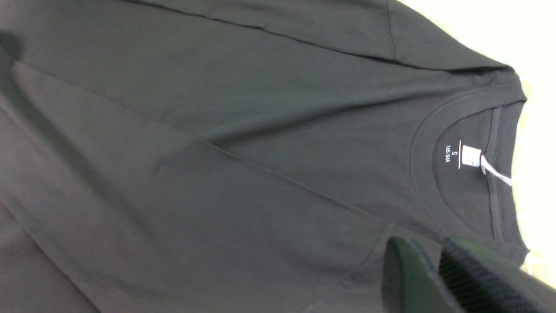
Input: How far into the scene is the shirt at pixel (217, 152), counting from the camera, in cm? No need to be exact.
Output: 40 cm from the camera.
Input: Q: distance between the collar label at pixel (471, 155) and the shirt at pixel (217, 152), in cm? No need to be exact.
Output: It's about 26 cm.
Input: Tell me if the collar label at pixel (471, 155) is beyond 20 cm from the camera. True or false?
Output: True
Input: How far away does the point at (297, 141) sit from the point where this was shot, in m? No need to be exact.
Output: Estimated at 0.41 m.
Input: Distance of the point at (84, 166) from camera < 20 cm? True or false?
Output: False
